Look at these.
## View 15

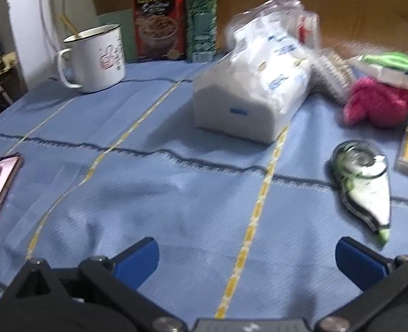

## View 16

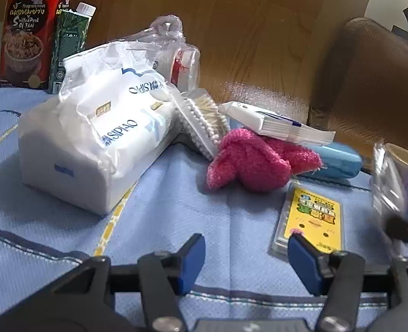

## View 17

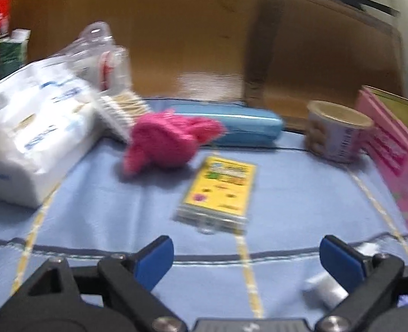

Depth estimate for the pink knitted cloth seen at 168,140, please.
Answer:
about 24.8 cm
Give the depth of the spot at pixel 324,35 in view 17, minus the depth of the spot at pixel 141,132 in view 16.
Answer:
26.2 cm
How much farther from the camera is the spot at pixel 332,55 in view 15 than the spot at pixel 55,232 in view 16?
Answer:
16.7 cm
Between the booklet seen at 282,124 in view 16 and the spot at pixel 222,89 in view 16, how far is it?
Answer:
about 27.6 cm
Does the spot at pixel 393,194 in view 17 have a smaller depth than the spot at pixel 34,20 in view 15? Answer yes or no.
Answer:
yes
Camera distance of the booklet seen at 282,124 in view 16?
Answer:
about 22.4 cm
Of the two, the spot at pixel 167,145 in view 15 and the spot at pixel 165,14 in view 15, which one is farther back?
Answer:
the spot at pixel 165,14 in view 15
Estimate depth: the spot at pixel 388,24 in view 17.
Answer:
about 48.2 cm
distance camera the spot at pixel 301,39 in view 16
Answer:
about 44.7 cm
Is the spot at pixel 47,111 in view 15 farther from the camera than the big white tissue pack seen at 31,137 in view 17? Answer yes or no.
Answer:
yes
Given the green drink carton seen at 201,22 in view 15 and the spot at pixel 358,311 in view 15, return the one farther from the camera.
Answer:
the green drink carton seen at 201,22 in view 15
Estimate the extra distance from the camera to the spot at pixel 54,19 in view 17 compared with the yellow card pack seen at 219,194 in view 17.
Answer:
about 18.8 cm
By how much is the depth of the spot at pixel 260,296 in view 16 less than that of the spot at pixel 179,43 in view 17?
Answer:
33.2 cm
